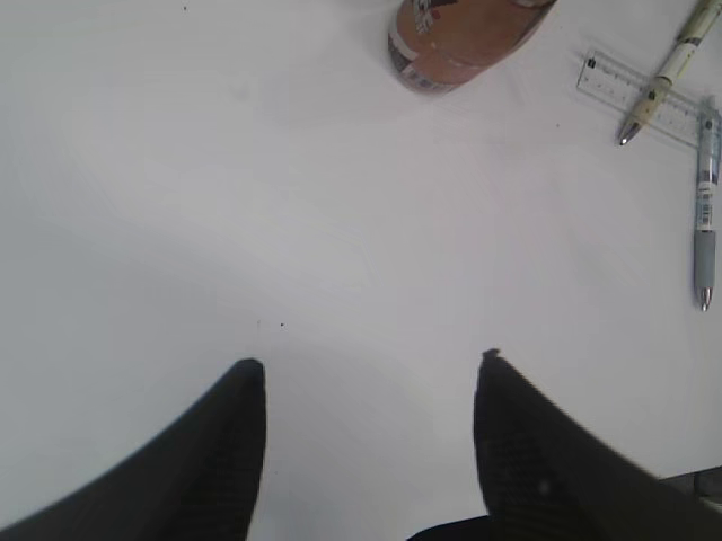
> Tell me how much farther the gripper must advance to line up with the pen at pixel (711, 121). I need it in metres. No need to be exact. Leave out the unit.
0.29
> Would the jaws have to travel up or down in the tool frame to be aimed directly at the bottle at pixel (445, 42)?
up
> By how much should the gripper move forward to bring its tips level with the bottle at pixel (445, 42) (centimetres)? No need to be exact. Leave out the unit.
18
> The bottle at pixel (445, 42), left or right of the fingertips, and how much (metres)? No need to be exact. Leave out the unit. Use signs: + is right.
0.04
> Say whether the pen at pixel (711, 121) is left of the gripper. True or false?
False.
